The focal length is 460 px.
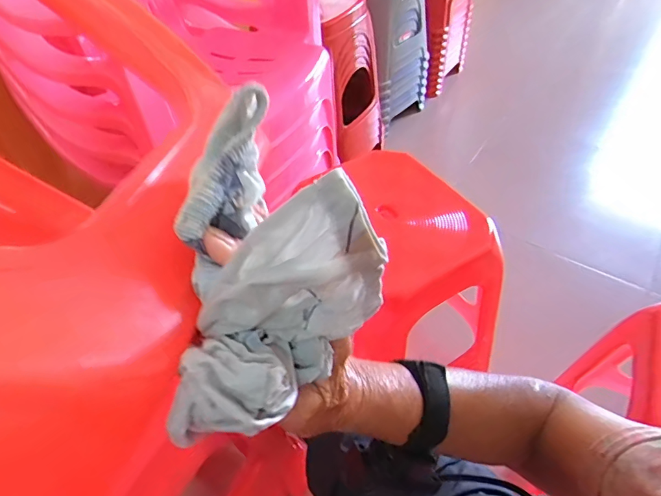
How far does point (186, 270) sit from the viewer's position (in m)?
0.21

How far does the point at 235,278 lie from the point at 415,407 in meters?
0.18

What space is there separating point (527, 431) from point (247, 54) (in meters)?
0.86

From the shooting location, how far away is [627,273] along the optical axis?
1.58m

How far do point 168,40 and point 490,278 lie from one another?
58.9cm

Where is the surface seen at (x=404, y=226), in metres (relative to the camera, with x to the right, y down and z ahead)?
(0.121, -0.036, 0.752)

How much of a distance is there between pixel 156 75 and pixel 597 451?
0.42 meters

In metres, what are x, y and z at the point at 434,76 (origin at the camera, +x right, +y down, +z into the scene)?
(0.403, -0.663, 1.771)

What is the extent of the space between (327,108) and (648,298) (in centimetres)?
96.6

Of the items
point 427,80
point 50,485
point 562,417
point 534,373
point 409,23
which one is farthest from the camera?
point 427,80

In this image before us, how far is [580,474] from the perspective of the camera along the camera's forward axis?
0.964 ft

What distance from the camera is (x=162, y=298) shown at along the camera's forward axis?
0.653ft

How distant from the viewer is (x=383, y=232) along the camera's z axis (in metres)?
0.76

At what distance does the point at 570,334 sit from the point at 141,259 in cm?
134.5

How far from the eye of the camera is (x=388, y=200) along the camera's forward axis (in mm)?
951

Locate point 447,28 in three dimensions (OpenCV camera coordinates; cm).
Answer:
(42.2, -79.4, 165.7)

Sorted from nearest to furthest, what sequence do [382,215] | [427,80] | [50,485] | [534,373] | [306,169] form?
1. [50,485]
2. [382,215]
3. [306,169]
4. [534,373]
5. [427,80]

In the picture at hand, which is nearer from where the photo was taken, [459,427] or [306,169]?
[459,427]

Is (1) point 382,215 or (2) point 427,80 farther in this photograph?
(2) point 427,80

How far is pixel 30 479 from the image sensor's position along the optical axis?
16.3 centimetres

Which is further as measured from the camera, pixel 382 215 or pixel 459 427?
pixel 382 215

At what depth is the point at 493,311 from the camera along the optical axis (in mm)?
822

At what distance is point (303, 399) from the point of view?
0.23 meters
